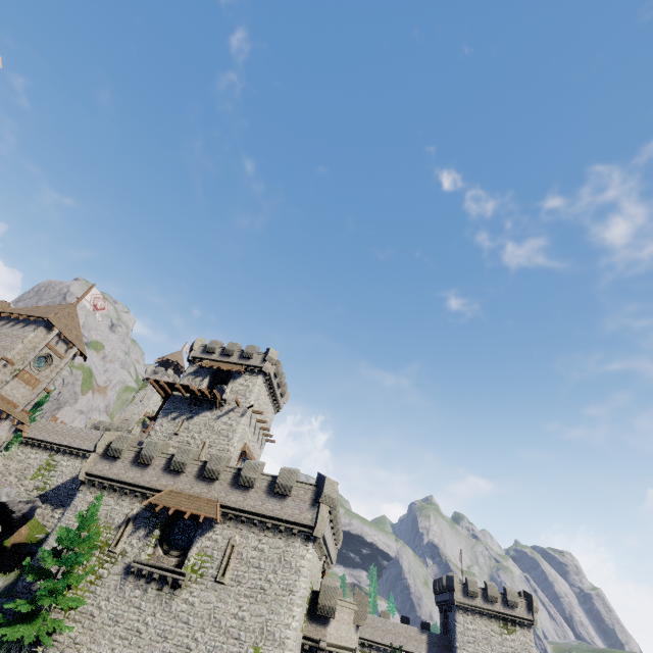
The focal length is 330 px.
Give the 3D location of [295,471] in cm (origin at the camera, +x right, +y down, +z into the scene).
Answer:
(-245, 1145, 2572)

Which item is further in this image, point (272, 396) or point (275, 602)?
point (272, 396)

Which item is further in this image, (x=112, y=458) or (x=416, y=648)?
(x=416, y=648)

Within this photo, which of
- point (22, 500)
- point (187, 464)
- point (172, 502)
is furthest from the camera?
point (22, 500)

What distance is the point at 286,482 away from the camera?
82.8 ft

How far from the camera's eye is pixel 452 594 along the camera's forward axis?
45250 millimetres

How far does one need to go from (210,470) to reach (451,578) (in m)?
41.2

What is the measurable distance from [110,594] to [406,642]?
42119mm

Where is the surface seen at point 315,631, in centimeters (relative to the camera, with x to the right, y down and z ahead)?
(-77, 2178, 2334)

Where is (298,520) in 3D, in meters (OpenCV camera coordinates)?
(-2.05, 14.23, 23.91)

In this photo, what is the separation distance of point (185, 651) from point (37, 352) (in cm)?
3120

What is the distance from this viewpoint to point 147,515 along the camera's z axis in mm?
25047

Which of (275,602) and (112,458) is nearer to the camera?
(275,602)

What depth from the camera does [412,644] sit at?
4428 cm

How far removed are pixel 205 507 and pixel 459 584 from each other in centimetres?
4183

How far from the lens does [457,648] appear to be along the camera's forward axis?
1655 inches

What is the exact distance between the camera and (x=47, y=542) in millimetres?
24250

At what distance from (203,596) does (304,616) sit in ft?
23.7

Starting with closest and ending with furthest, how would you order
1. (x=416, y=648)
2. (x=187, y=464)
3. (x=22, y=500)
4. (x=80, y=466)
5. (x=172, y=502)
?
(x=172, y=502), (x=187, y=464), (x=22, y=500), (x=80, y=466), (x=416, y=648)

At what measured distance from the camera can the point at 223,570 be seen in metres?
22.4

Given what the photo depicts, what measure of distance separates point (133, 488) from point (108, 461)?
3.61 m

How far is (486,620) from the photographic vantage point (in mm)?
43594

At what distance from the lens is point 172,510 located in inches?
950
